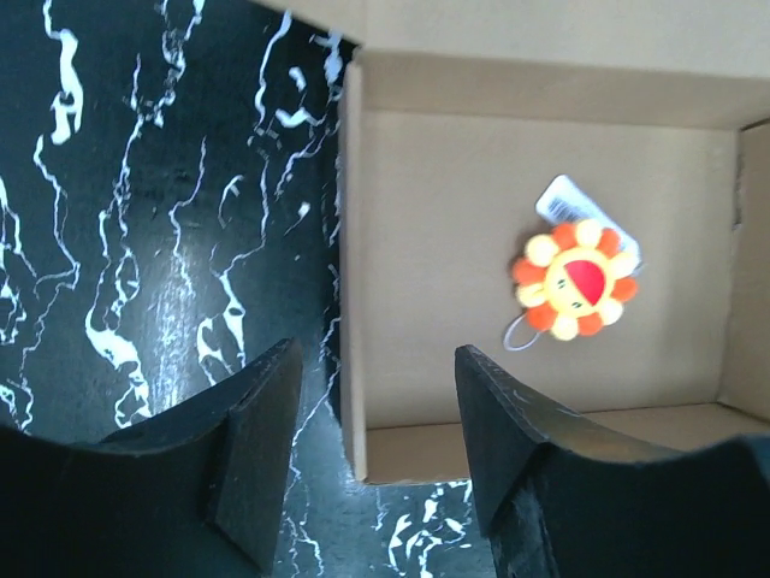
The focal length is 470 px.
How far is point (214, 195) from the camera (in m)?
0.242
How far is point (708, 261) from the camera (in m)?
0.299
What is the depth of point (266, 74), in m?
0.241
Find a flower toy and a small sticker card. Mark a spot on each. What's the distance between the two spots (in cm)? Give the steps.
Flower toy: at (573, 271), depth ~ 25.8 cm
Small sticker card: at (562, 204), depth ~ 27.6 cm
Difference in the image plane ~ 4.1 cm
Depth difference = 27.6 - 25.8 = 1.8 cm
Straight-line distance = sqrt(difference in the image plane**2 + depth difference**2) = sqrt(4.1**2 + 1.8**2) = 4.5 cm
